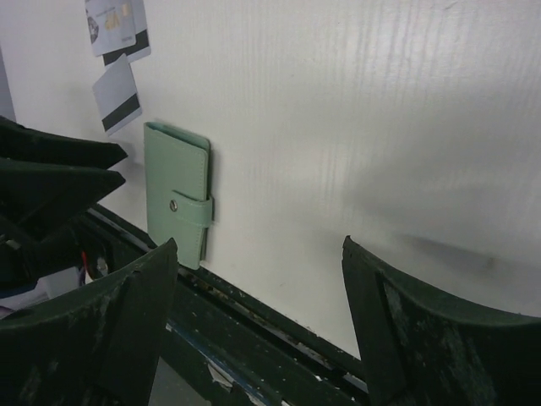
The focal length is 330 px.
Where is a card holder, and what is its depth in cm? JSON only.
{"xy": [177, 154], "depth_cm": 24.8}
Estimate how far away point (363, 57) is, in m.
0.15
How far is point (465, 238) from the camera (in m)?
0.14
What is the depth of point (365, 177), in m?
0.17
